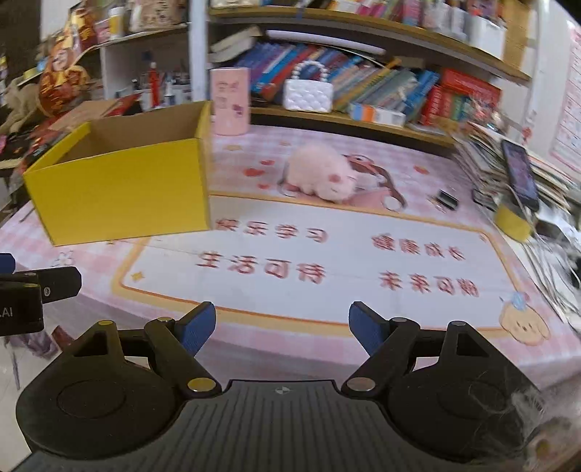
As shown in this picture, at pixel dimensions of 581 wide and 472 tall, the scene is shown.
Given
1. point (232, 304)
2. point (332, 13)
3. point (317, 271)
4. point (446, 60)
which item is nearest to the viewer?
point (232, 304)

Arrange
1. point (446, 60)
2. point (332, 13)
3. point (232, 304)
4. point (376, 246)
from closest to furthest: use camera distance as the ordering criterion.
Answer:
point (232, 304) < point (376, 246) < point (332, 13) < point (446, 60)

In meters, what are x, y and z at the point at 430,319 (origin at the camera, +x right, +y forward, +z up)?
(0.153, 0.238, -0.080)

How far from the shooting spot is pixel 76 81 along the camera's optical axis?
2.034 feet

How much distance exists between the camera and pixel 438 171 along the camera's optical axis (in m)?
0.535

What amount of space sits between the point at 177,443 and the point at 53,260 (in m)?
0.363

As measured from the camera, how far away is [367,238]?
332 mm

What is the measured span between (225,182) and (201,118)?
13.0 cm

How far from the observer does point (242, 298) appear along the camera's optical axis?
9.98 inches

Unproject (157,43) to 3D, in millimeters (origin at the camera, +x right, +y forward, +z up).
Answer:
(-491, 788, 794)

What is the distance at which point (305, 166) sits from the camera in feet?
1.209

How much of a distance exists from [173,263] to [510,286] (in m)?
0.437

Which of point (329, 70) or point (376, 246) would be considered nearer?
point (376, 246)

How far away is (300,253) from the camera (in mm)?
305

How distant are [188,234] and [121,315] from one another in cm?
13.0

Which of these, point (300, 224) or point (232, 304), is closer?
point (232, 304)

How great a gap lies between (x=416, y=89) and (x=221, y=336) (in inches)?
30.33

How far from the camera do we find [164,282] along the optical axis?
261 mm

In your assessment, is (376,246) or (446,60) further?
(446,60)

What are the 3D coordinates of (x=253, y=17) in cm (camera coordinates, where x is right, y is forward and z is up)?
(-7.5, 55.9, 62.0)

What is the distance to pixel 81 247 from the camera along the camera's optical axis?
28.9cm

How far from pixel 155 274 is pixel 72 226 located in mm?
144

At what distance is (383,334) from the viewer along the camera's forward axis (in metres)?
0.093
